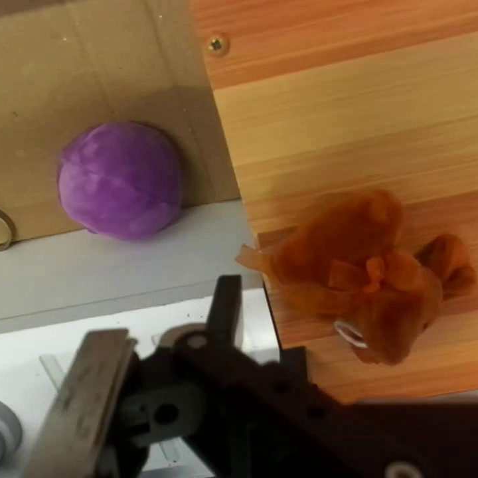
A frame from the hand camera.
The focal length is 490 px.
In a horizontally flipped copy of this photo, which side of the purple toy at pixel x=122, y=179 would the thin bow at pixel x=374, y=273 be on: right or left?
Left
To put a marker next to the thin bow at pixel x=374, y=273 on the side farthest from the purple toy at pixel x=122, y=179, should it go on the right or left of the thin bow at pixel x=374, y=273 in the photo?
Right
